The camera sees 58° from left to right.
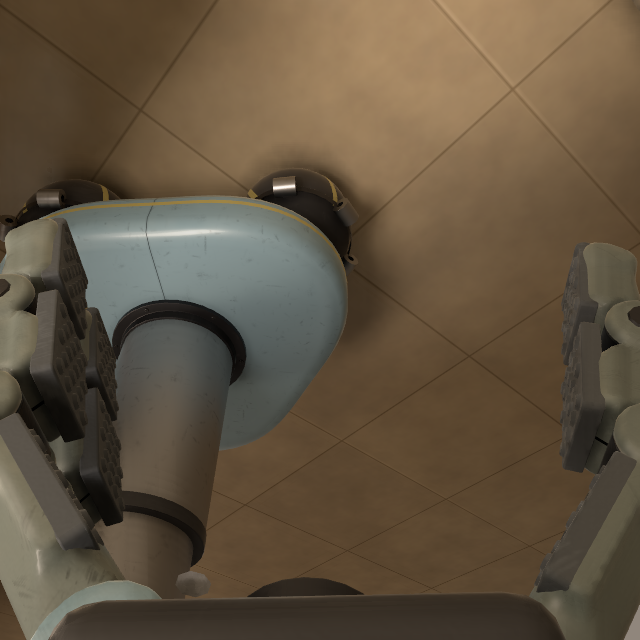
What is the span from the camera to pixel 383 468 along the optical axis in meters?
1.514

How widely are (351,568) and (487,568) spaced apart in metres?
0.445

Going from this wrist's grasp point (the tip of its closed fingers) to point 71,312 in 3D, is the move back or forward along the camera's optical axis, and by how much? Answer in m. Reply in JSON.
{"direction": "back", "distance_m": 0.024}

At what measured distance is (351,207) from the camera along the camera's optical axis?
0.841m

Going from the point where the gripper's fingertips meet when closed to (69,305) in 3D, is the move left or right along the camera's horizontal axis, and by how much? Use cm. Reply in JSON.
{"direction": "left", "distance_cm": 5.4}

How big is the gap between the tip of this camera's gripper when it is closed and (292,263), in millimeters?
618

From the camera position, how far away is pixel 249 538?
1760mm

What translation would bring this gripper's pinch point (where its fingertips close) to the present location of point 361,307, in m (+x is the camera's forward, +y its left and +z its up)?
(1.002, -0.081, 0.016)

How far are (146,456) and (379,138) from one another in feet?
1.951

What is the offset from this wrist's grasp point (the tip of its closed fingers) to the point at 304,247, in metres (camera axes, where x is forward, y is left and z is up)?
(0.609, 0.022, 0.086)

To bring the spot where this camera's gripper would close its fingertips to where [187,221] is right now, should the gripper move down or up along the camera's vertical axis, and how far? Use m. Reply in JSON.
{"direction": "up", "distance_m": 0.116}

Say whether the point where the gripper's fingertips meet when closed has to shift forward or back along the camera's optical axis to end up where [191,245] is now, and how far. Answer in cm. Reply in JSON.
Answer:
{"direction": "forward", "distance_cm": 59.4}

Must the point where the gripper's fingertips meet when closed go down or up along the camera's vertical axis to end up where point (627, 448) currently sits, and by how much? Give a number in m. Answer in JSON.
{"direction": "down", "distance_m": 0.029}

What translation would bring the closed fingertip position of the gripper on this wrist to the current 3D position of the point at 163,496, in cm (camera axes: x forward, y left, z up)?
(46.0, 16.6, -19.5)

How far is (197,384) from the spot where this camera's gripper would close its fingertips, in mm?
615

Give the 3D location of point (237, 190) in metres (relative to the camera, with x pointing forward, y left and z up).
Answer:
(0.976, 0.140, 0.220)

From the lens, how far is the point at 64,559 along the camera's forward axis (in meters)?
0.068

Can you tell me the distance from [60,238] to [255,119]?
82.4cm

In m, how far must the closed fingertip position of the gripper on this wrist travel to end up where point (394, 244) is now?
0.921

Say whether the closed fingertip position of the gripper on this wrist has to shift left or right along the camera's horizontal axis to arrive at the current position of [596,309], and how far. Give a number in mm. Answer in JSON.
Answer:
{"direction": "right", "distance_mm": 55}
